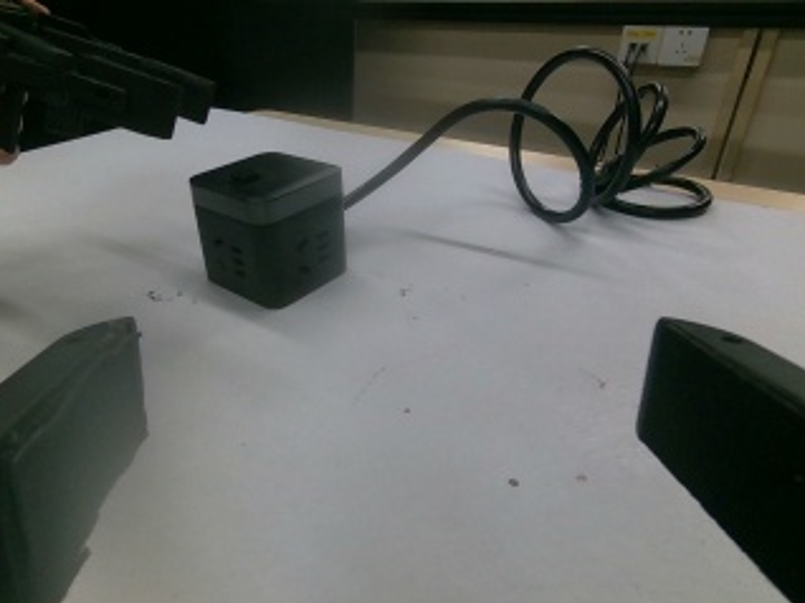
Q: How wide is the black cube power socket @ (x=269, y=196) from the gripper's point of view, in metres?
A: About 0.073 metres.
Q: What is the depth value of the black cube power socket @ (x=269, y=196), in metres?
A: About 0.242 metres.
